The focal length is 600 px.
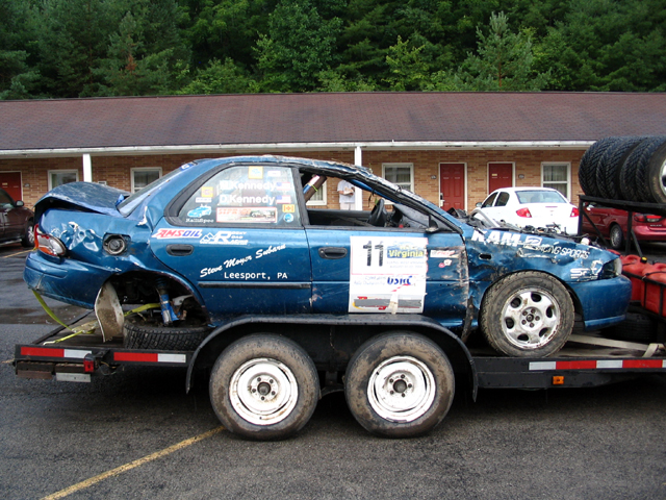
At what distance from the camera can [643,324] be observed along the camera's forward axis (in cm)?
510

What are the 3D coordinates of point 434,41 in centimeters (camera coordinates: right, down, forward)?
(759, -1561, 4503)

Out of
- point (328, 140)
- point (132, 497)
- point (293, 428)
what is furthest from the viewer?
point (328, 140)

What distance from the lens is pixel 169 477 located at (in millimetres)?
3719

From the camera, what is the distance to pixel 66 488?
11.8 feet

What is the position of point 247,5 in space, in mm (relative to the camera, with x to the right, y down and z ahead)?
(-7027, -19974, 49250)

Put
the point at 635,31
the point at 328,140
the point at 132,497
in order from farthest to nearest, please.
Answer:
1. the point at 635,31
2. the point at 328,140
3. the point at 132,497

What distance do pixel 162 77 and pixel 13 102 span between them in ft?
55.6

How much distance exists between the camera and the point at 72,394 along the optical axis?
5230 mm

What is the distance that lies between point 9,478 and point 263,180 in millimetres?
2570

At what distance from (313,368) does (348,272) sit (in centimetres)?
73

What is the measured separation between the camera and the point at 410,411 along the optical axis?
4.23m

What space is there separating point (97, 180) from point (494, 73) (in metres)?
21.4

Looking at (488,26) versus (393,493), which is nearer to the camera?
(393,493)

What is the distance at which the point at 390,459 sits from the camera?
396cm

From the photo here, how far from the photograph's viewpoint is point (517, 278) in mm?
4512

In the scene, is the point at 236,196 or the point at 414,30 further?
the point at 414,30

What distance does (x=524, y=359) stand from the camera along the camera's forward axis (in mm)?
4332

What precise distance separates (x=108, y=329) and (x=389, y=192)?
2.40 metres

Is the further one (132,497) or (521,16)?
(521,16)

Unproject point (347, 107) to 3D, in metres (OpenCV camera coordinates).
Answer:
(0.51, -5.15, 21.81)

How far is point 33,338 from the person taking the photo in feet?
23.1

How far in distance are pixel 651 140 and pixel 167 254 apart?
4.43m
